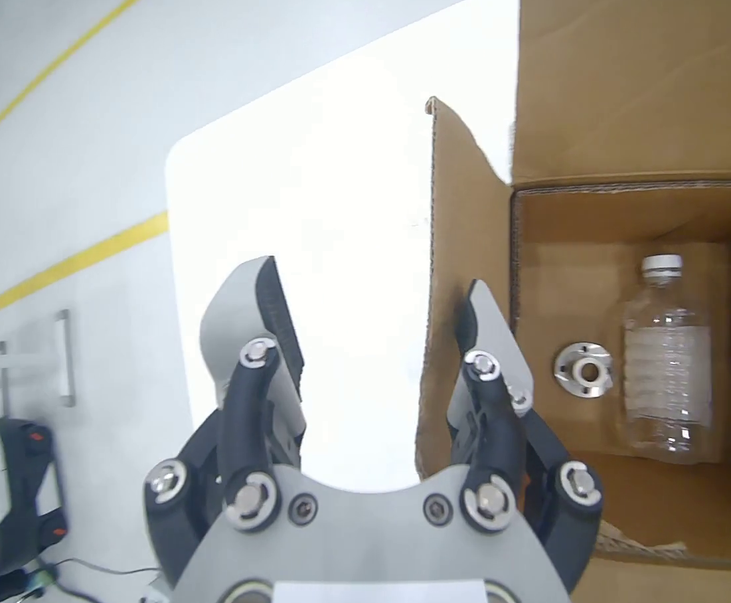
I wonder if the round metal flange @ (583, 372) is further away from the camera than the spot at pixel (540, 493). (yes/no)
yes
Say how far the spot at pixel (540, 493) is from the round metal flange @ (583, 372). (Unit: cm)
29.0 centimetres
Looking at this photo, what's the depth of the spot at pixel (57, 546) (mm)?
1563 millimetres
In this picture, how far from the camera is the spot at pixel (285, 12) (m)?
1.197 metres
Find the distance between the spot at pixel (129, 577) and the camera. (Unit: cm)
139.2 centimetres
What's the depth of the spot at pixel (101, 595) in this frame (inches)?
58.6 inches
